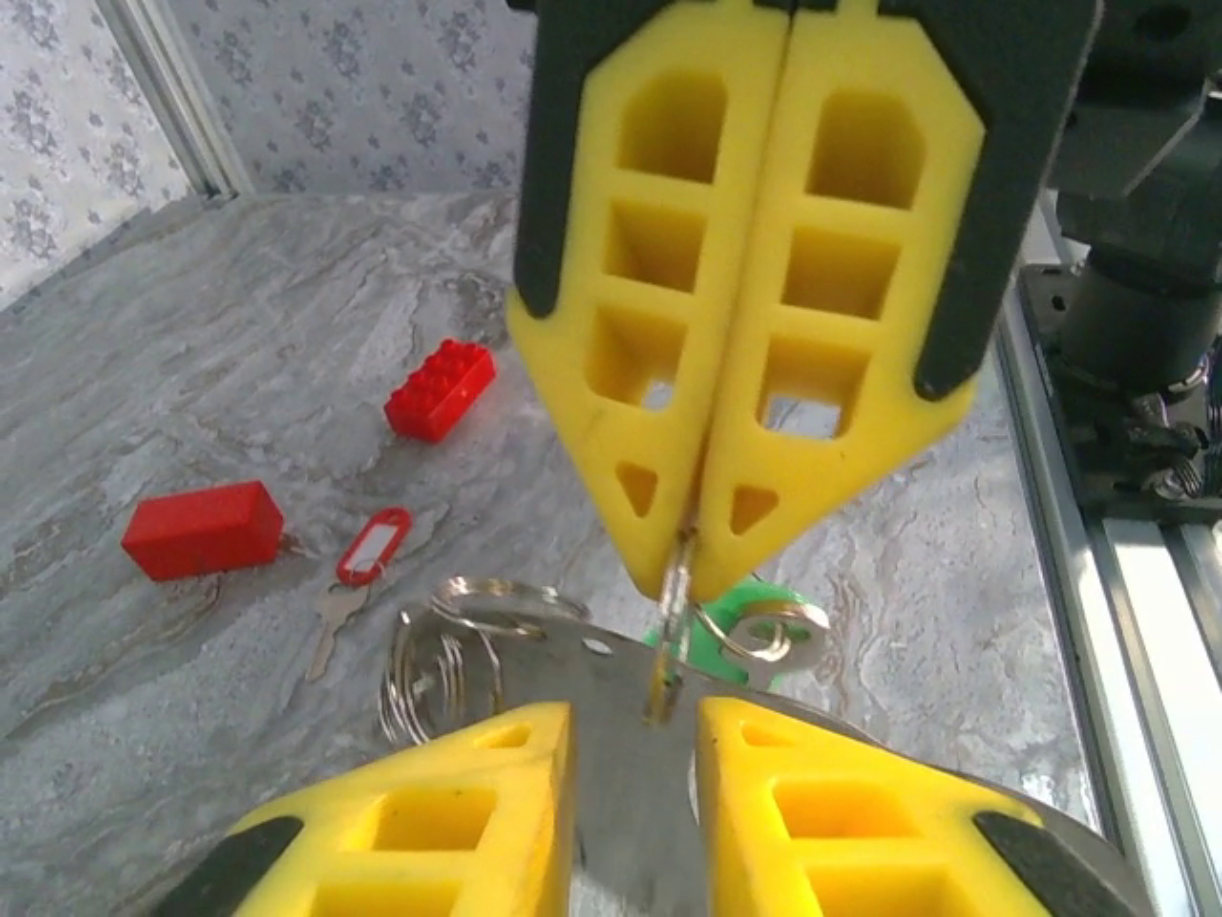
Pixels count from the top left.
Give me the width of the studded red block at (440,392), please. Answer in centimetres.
3.6 cm
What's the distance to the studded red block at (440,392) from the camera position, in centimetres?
41.0 cm
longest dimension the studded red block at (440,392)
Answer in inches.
2.7 in
